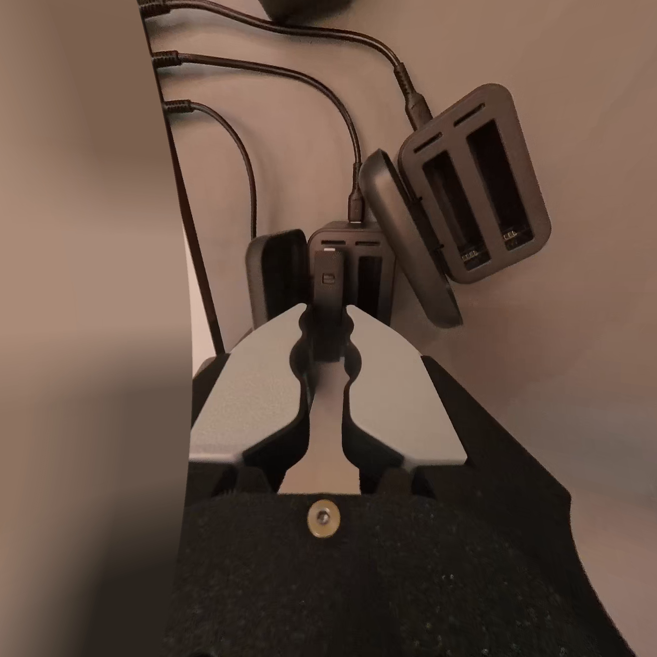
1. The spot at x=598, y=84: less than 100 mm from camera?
No
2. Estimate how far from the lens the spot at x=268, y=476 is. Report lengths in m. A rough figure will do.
I'd estimate 0.07 m.
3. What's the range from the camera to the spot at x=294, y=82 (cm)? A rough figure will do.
Looks like 16 cm.
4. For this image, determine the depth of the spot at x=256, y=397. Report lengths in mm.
Estimated at 78 mm.
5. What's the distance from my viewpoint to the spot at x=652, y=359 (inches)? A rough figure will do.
I'd estimate 8 in.
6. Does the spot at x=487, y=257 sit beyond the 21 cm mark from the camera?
No
